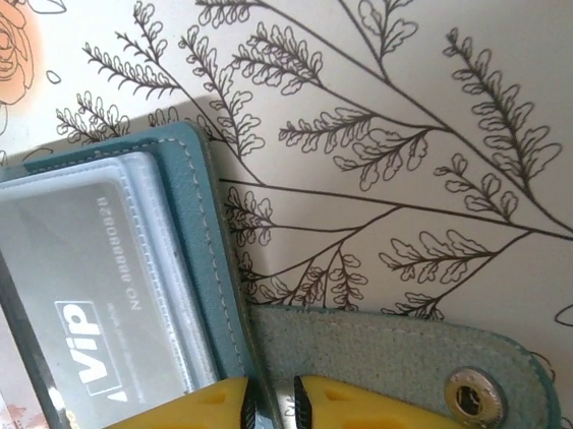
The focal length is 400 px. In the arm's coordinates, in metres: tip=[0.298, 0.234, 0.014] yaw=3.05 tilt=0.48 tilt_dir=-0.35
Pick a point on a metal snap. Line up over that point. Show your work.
Metal snap: pixel (477, 397)
Spot straight below the gripper: (276, 394)
Offset right in the picture ~ 0.040 m
Offset up in the picture ~ 0.015 m
Picture right, in the arm's axes = (cos(yaw), sin(yaw)) = (cos(3.05), sin(3.05)) = (-0.996, 0.091)
Picture up, in the arm's axes = (-sin(yaw), cos(yaw)) = (-0.091, -0.996)
Move = offset right * picture right + offset up * picture up = 0.040 * (-0.996, 0.091) + 0.015 * (-0.091, -0.996) = (-0.041, -0.011) m
Goal = tip + move = (0.298, 0.234) + (-0.041, -0.011) = (0.257, 0.223) m
Length of the move = sqrt((-0.041)**2 + (-0.011)**2) = 0.042 m
Lined up before moving (within 0.02 m)? 0.042 >= 0.02, so no
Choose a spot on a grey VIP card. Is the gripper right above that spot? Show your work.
Grey VIP card: pixel (96, 305)
Spot straight below the gripper: (276, 394)
Offset right in the picture ~ -0.044 m
Offset up in the picture ~ 0.019 m
Picture right, in the arm's axes = (cos(yaw), sin(yaw)) = (cos(3.05), sin(3.05)) = (-0.996, 0.091)
Picture up, in the arm's axes = (-sin(yaw), cos(yaw)) = (-0.091, -0.996)
Move = offset right * picture right + offset up * picture up = -0.044 * (-0.996, 0.091) + 0.019 * (-0.091, -0.996) = (0.042, -0.023) m
Goal = tip + move = (0.298, 0.234) + (0.042, -0.023) = (0.340, 0.211) m
Length of the move = sqrt(0.042**2 + (-0.023)**2) = 0.048 m
Lined up (within 0.02 m)? 0.048 >= 0.02, so no
